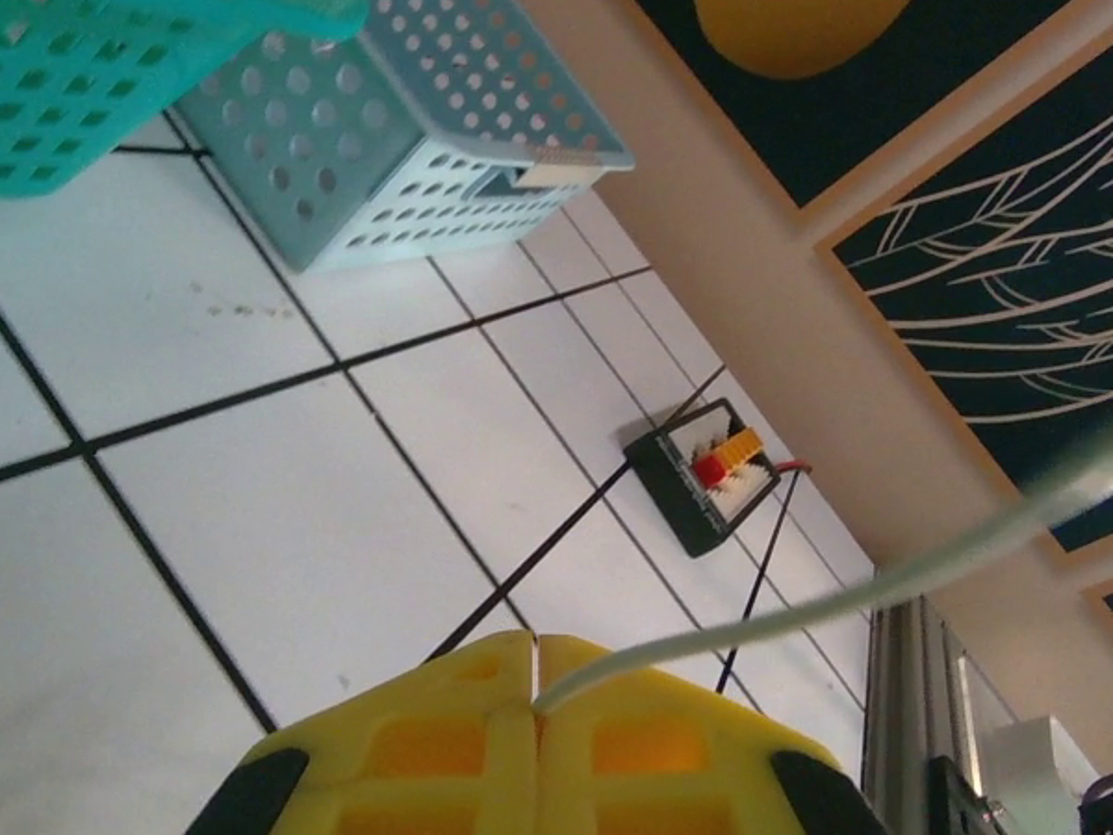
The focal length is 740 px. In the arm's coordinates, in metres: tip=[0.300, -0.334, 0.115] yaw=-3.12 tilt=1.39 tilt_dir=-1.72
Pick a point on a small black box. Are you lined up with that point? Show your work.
Small black box: at (702, 524)
Spot straight below the gripper: below the picture
Gap right in the picture ~ 0.203 m
Gap up in the picture ~ 0.195 m
Picture right, in the arm's axes = (cos(yaw), sin(yaw)) = (cos(-3.12), sin(-3.12)) = (-1.000, -0.022)
Picture up, in the arm's axes = (-sin(yaw), cos(yaw)) = (0.022, -1.000)
Move = gap right * picture right + gap up * picture up = 0.203 * (-1.000, -0.022) + 0.195 * (0.022, -1.000) = (-0.199, -0.199) m
Goal = tip + move = (0.300, -0.334) + (-0.199, -0.199) = (0.101, -0.533) m
Length of the move = sqrt((-0.199)**2 + (-0.199)**2) = 0.281 m
Lined up (within 0.02 m)? 0.281 >= 0.02, so no
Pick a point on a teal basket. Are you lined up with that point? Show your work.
Teal basket: at (56, 54)
Spot straight below the gripper: below the picture
Gap right in the picture ~ -0.102 m
Gap up in the picture ~ 0.112 m
Picture right, in the arm's axes = (cos(yaw), sin(yaw)) = (cos(-3.12), sin(-3.12)) = (-1.000, -0.022)
Picture up, in the arm's axes = (-sin(yaw), cos(yaw)) = (0.022, -1.000)
Move = gap right * picture right + gap up * picture up = -0.102 * (-1.000, -0.022) + 0.112 * (0.022, -1.000) = (0.104, -0.110) m
Goal = tip + move = (0.300, -0.334) + (0.104, -0.110) = (0.404, -0.444) m
Length of the move = sqrt(0.104**2 + (-0.110)**2) = 0.151 m
Lined up (within 0.02 m)? 0.151 >= 0.02, so no
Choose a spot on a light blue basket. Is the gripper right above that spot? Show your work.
Light blue basket: at (431, 134)
Spot straight below the gripper: below the picture
Gap right in the picture ~ -0.023 m
Gap up in the picture ~ 0.179 m
Picture right, in the arm's axes = (cos(yaw), sin(yaw)) = (cos(-3.12), sin(-3.12)) = (-1.000, -0.022)
Picture up, in the arm's axes = (-sin(yaw), cos(yaw)) = (0.022, -1.000)
Move = gap right * picture right + gap up * picture up = -0.023 * (-1.000, -0.022) + 0.179 * (0.022, -1.000) = (0.027, -0.178) m
Goal = tip + move = (0.300, -0.334) + (0.027, -0.178) = (0.327, -0.512) m
Length of the move = sqrt(0.027**2 + (-0.178)**2) = 0.180 m
Lined up (within 0.02 m)? 0.180 >= 0.02, so no
